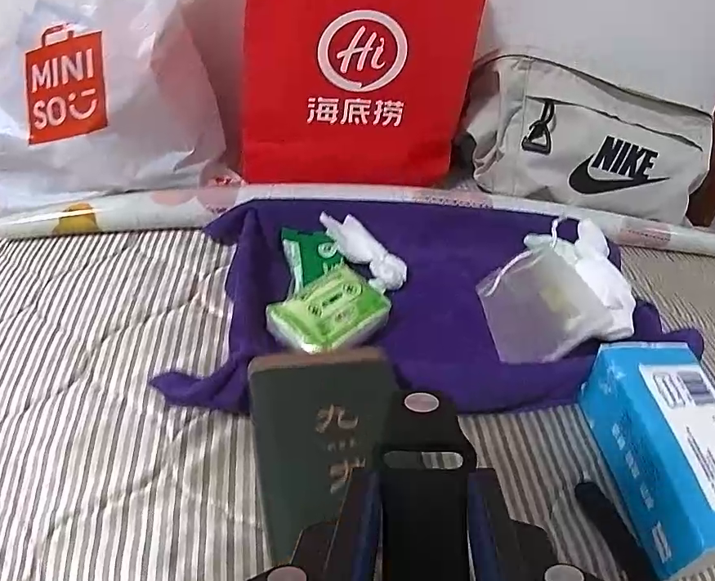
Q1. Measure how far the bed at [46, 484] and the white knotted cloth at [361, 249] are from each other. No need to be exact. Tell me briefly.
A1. Roughly 0.30 metres in a straight line.

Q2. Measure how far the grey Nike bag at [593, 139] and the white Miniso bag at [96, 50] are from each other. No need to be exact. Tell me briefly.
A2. Roughly 0.51 metres in a straight line.

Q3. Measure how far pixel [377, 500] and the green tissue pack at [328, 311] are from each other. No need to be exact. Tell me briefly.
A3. Roughly 0.24 metres in a straight line.

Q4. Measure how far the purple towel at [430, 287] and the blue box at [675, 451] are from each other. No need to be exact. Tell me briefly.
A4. Roughly 0.24 metres in a straight line.

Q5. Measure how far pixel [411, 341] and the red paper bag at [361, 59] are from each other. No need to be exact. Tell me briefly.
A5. Roughly 0.28 metres in a straight line.

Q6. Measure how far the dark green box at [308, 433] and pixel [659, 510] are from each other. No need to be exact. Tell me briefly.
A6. Roughly 0.21 metres in a straight line.

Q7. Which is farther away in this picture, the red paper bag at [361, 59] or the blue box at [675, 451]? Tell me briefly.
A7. The red paper bag is more distant.

